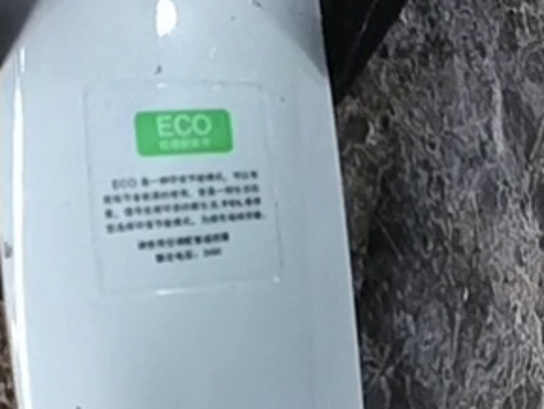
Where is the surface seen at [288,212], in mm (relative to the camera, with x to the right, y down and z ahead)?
(3, 1, 99)

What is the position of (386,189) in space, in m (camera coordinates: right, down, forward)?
(0.023, -0.003, 0.129)

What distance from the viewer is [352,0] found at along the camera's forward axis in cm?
10.2

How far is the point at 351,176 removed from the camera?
0.413ft

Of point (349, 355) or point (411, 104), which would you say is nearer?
point (349, 355)

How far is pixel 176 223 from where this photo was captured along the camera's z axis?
0.299 ft

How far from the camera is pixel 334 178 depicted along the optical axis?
4.08 inches

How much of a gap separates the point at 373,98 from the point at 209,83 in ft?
0.150

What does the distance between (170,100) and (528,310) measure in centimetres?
9.7

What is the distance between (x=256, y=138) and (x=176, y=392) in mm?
40

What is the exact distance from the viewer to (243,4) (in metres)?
0.101

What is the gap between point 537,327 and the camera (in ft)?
0.463

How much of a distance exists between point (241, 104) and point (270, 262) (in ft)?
0.080

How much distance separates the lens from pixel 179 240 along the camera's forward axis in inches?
3.58

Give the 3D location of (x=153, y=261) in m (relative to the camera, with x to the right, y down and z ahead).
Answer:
(-0.017, 0.008, 0.089)

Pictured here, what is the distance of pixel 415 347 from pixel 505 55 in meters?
0.075

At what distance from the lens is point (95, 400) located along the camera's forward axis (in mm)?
83

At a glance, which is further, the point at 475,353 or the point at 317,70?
the point at 475,353

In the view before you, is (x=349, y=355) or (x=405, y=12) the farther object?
(x=405, y=12)

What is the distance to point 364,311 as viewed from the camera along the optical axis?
0.123 metres

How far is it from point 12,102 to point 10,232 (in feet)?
0.060
